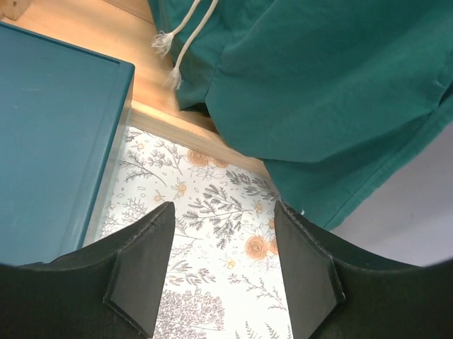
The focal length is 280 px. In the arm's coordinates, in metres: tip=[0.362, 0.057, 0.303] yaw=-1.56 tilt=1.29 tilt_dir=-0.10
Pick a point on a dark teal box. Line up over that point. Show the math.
Dark teal box: pixel (66, 93)
Going straight down, the gripper lands at: (158, 259)
Offset right in the image ≈ -0.123 m
Offset up in the image ≈ 0.137 m
Image right, in the arm's axes = (cos(yaw), sin(yaw)) = (cos(-1.56), sin(-1.56)) = (0.011, -1.000)
Image up, in the arm's axes = (-sin(yaw), cos(yaw)) = (1.000, 0.011)
Move = offset right × image right + offset up × image up = -0.123 × (0.011, -1.000) + 0.137 × (1.000, 0.011) = (0.136, 0.125) m
Target = tip + move = (0.362, 0.057) + (0.136, 0.125) = (0.498, 0.182) m
Distance to move = √(0.136² + 0.125²) = 0.185 m
Lined up already (within 0.02 m)? 0.185 ≥ 0.02, so no
